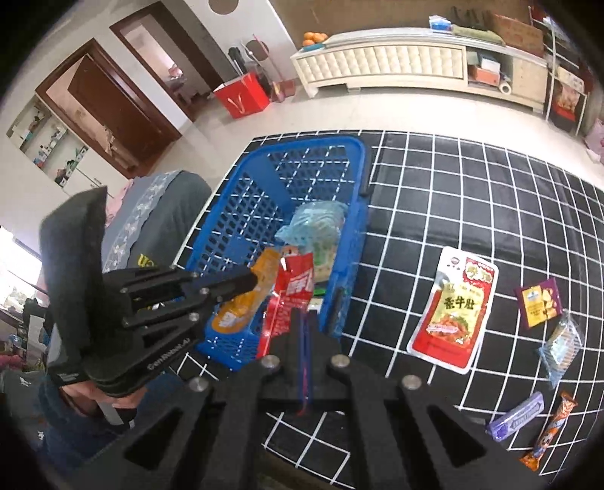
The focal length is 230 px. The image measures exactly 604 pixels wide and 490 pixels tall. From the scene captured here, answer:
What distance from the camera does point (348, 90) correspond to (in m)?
1.294

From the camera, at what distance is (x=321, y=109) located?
132.6 centimetres

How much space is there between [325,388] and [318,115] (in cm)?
155.7

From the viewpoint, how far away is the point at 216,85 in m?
2.641

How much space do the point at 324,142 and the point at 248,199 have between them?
0.427 ft

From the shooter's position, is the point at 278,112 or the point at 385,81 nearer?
the point at 385,81

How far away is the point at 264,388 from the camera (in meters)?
0.070

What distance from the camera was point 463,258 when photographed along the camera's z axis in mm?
242

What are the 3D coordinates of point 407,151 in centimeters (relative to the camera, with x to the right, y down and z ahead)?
(18.6, -18.6, 35.2)

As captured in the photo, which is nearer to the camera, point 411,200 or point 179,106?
point 411,200

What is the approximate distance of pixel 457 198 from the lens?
28.0 centimetres

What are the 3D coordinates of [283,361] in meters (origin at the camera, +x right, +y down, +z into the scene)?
(-0.007, 0.041, 0.083)

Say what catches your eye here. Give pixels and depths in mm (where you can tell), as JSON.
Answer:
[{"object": "clear wrapped biscuit pack", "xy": [563, 347]}, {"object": "purple gum strip", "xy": [517, 417]}, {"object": "orange foil snack pouch", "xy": [245, 302], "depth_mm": 196}, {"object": "orange stick-shaped bar", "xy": [549, 434]}]

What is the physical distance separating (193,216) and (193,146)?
1703 mm

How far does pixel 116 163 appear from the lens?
174.7 cm

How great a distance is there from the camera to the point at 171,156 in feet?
7.005

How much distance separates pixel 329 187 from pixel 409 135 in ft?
0.675

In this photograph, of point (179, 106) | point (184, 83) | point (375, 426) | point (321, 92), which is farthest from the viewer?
point (184, 83)
